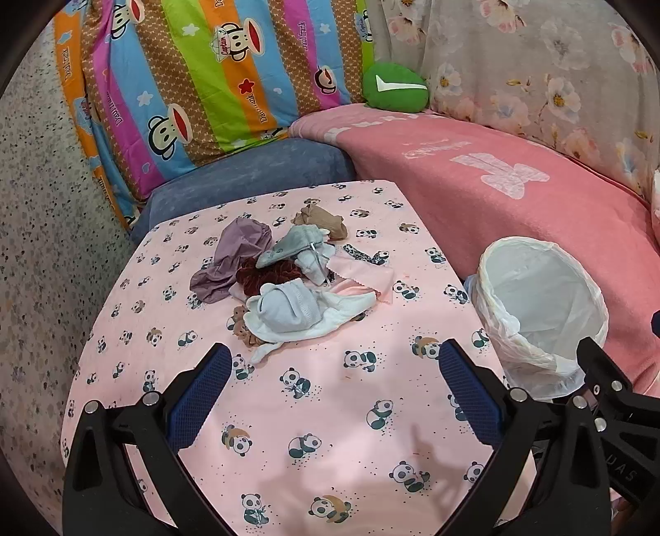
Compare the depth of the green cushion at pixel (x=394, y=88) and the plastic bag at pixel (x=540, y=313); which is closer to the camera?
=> plastic bag
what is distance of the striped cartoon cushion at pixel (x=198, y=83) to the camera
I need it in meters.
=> 0.65
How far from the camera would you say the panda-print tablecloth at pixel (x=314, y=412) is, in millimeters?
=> 224
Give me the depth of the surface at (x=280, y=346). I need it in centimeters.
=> 28
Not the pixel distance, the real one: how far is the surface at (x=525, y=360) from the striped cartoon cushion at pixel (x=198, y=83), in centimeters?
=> 117
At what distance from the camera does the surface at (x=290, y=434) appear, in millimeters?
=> 208
